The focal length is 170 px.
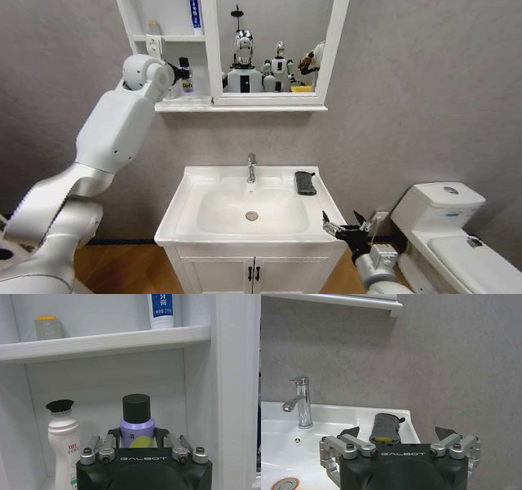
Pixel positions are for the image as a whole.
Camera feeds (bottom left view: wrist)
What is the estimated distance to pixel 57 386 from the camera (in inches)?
11.29

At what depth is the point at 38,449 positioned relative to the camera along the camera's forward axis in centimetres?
28.1

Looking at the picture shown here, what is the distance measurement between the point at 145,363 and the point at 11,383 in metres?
0.206

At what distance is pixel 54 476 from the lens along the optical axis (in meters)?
0.300

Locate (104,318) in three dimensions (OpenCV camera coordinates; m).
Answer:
(-0.042, -0.119, 0.273)

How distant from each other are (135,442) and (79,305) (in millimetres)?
226

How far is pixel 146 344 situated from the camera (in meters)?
0.195

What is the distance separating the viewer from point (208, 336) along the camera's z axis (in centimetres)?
19.4

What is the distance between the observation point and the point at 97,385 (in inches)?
11.45

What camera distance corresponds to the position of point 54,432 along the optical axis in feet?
0.697

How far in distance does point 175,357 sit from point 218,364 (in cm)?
11.4

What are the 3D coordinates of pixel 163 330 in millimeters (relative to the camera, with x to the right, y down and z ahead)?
(38, -70, 192)

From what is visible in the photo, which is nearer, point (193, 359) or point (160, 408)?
point (193, 359)

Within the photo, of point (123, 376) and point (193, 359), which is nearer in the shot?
point (193, 359)

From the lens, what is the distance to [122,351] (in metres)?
0.238

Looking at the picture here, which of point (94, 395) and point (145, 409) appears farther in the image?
point (94, 395)

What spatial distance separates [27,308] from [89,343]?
0.517ft

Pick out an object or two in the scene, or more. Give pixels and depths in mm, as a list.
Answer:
- lavender bottle (136, 425): 201 mm
- white bottle (63, 450): 217 mm
- small grey box (48, 328): 238 mm
- blue-and-white tube (161, 306): 231 mm
